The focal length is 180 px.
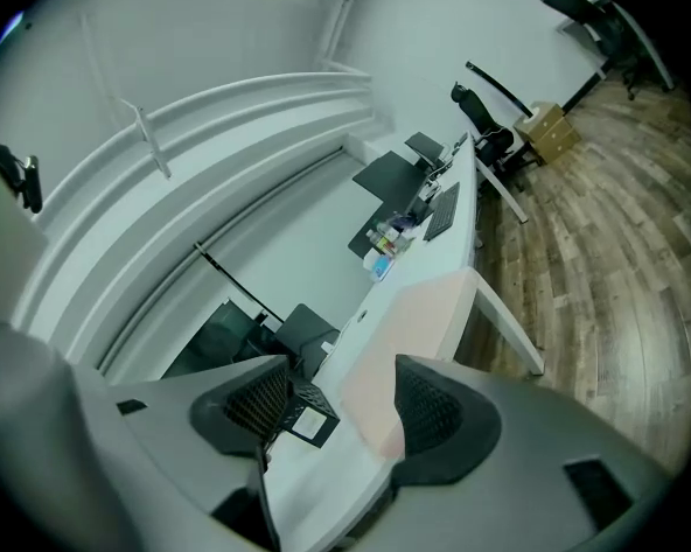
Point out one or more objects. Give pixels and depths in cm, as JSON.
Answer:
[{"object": "file holder", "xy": [300, 411], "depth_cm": 32.3}, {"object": "folder", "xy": [424, 319], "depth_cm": 30.7}]

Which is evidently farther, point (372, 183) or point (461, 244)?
point (372, 183)

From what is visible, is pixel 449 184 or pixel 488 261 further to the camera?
pixel 488 261

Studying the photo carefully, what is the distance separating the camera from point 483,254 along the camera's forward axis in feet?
4.43

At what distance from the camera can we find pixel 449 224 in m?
0.55

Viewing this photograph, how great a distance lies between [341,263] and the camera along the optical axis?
123.6cm

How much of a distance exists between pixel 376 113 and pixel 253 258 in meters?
2.60

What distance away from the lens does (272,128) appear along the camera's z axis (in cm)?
110.5

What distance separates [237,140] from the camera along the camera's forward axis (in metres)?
0.95

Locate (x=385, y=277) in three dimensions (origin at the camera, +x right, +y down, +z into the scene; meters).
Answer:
(0.198, 0.006, 0.856)

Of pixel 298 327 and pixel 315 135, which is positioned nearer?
pixel 298 327

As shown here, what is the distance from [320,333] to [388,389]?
1.775 feet

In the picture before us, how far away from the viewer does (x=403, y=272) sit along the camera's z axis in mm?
690

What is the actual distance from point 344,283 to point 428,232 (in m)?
0.68

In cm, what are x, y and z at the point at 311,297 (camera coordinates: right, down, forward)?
(-21.6, 13.3, 109.0)

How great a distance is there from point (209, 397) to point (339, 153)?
2.16 meters

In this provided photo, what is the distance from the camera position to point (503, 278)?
101.4 centimetres

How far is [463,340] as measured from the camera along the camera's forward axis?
1.02 meters
